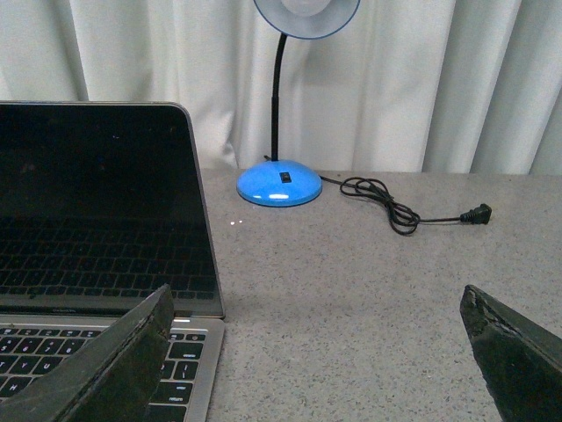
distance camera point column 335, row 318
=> Approximately 34.6 cm
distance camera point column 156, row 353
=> Approximately 8.9 cm
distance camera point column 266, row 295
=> Approximately 37.4 cm
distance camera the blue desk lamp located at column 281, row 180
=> Approximately 55.7 cm
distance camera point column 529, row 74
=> Approximately 58.1 cm
